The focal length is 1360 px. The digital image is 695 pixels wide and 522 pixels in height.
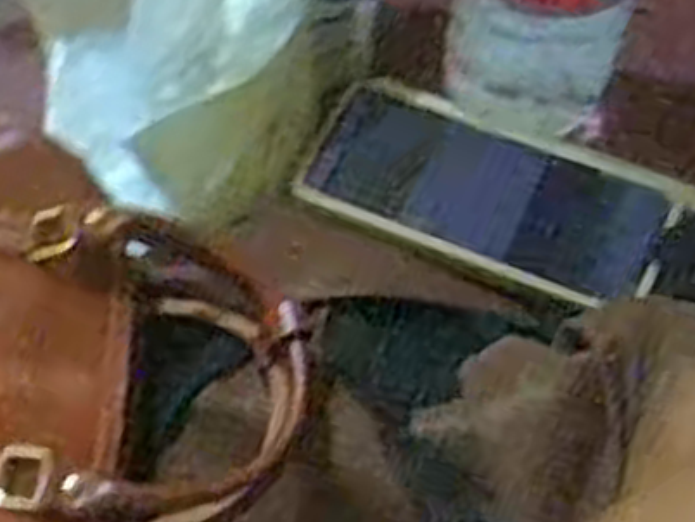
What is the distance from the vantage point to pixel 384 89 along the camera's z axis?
674 millimetres

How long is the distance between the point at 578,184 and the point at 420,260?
84mm

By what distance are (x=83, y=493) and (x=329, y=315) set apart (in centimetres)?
14.8

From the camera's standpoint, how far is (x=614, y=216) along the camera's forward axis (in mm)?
648

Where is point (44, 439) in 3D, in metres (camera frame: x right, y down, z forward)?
(-0.119, 0.070, 0.523)

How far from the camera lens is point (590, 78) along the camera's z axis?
741 millimetres

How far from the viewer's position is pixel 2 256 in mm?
552

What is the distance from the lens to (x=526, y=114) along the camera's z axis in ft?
2.490

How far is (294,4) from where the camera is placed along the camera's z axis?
0.600m

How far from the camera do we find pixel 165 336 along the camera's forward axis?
62.9 cm

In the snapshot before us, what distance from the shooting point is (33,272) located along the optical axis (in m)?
0.550

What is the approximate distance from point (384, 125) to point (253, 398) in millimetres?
159

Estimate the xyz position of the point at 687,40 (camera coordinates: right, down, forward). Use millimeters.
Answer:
(202, -131, 832)

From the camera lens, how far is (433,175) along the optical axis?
659 millimetres

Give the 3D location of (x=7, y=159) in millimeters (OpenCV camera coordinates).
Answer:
(-142, -42, 566)

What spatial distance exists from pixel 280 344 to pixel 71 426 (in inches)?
3.74

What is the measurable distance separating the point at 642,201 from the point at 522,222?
0.185 feet
